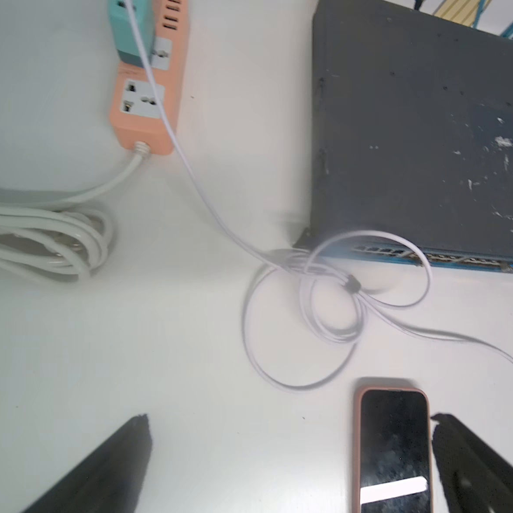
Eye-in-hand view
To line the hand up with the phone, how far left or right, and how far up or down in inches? right 3.5 inches, then down 7.8 inches
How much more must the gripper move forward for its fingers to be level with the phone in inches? 3.2 inches
